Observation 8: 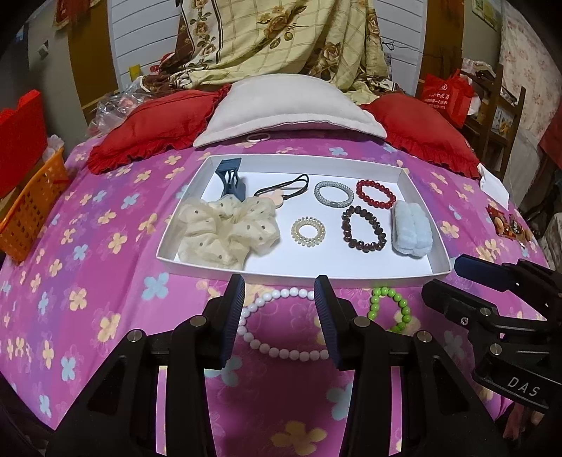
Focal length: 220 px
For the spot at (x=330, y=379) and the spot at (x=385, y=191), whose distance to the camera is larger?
The spot at (x=385, y=191)

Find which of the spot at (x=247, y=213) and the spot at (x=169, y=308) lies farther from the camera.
The spot at (x=247, y=213)

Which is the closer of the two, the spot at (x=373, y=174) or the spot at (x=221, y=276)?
The spot at (x=221, y=276)

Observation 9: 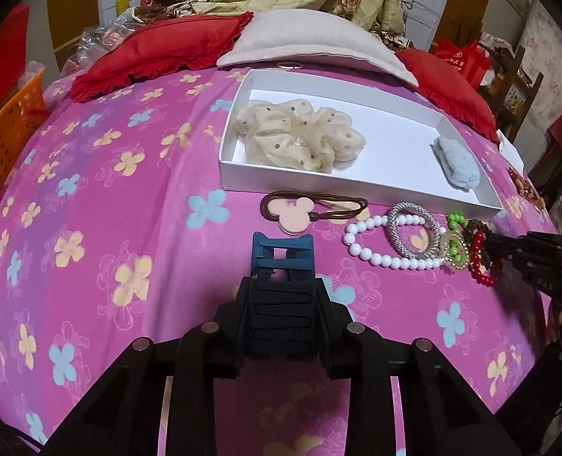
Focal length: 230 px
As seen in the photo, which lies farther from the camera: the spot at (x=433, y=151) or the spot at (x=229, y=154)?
The spot at (x=433, y=151)

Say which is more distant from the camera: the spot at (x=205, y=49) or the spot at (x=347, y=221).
The spot at (x=205, y=49)

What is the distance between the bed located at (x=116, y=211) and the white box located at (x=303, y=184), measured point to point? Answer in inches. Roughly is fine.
Around 7 inches

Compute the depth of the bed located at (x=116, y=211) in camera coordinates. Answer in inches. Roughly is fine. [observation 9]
Around 7 inches

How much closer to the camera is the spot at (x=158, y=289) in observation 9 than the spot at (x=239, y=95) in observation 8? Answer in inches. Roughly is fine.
11 inches

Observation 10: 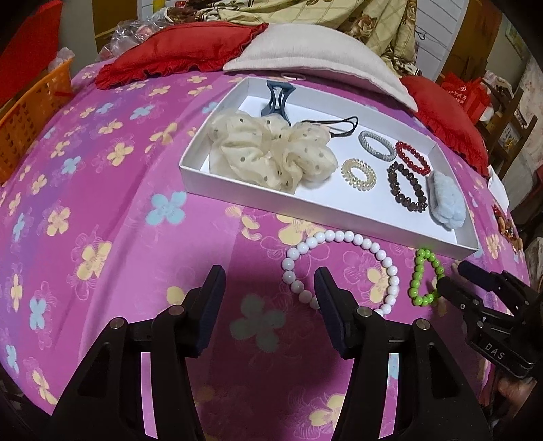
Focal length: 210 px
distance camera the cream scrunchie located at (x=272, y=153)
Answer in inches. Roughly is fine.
Around 6 inches

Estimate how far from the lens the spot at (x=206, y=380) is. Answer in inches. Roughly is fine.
Around 4 inches

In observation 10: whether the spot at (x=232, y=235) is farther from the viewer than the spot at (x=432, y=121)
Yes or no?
No

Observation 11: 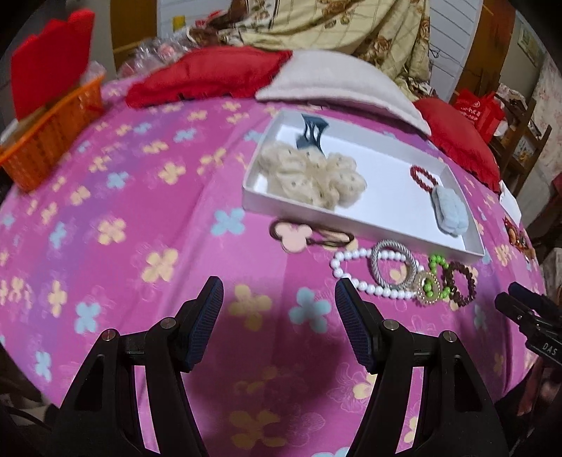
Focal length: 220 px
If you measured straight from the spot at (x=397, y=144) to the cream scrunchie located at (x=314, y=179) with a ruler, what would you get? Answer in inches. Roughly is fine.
Around 9 inches

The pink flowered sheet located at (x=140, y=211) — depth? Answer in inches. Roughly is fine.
Around 8 inches

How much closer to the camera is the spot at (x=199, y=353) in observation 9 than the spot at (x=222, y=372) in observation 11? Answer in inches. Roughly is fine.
3 inches

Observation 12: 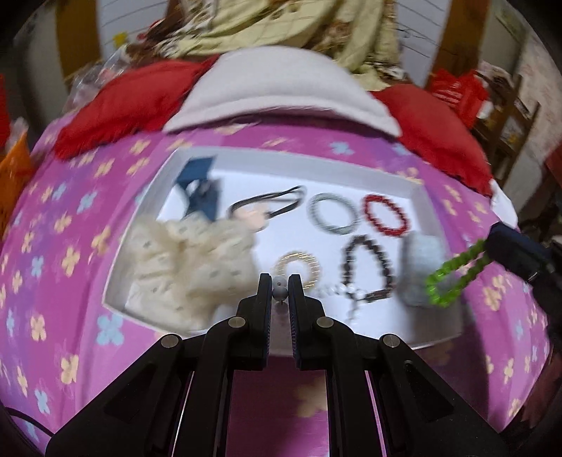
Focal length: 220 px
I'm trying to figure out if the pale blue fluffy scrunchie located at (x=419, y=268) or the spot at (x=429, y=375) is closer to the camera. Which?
The spot at (x=429, y=375)

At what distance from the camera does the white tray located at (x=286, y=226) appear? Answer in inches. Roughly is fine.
Around 9 inches

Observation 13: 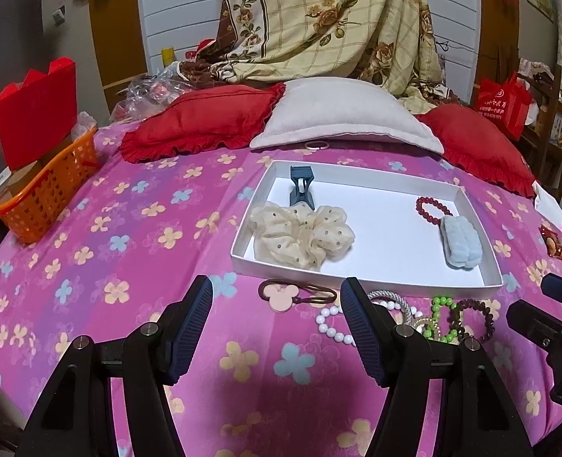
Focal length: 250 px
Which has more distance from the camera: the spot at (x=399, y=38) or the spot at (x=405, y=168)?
The spot at (x=399, y=38)

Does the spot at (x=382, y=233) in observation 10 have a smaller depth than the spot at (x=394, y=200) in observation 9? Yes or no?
Yes

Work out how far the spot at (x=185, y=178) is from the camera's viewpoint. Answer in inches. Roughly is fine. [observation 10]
Around 6 inches

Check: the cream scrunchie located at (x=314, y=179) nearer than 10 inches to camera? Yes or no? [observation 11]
Yes

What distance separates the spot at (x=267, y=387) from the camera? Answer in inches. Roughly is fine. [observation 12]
Around 6 inches

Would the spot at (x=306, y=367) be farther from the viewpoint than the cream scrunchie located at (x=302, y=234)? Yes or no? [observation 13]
No

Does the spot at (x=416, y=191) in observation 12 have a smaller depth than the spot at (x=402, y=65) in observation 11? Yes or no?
Yes

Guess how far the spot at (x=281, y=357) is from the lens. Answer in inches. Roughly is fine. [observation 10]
Around 5 inches

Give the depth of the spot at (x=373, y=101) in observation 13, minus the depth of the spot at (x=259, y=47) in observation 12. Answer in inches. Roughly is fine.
4 inches

